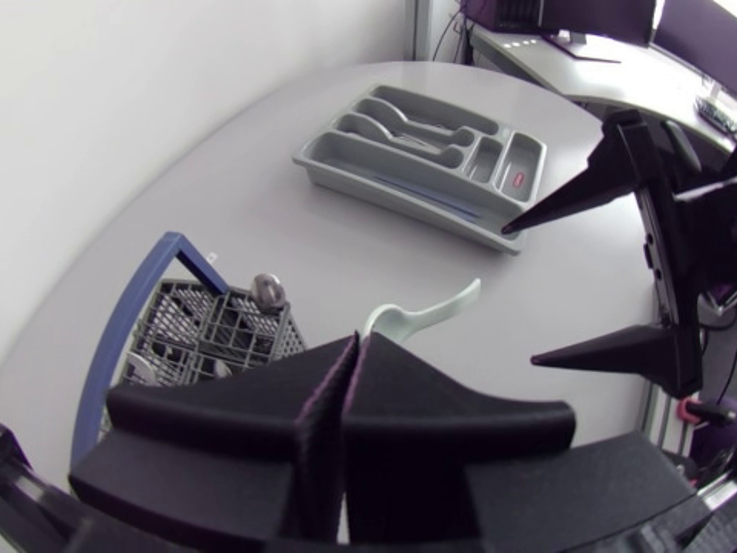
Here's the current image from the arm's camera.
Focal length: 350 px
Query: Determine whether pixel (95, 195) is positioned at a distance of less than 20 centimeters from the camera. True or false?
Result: False
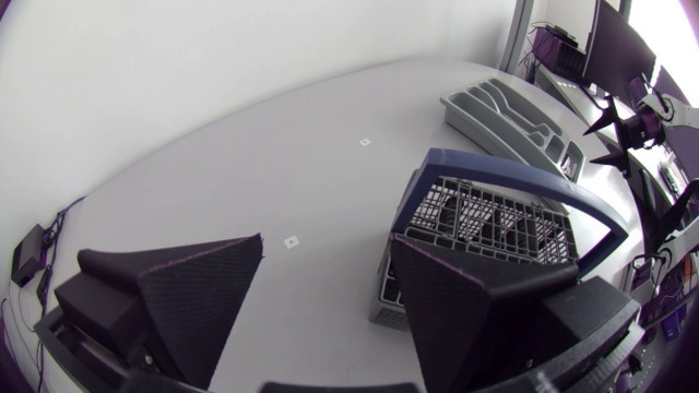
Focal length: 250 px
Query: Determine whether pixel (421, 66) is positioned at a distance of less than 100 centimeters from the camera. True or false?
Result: True
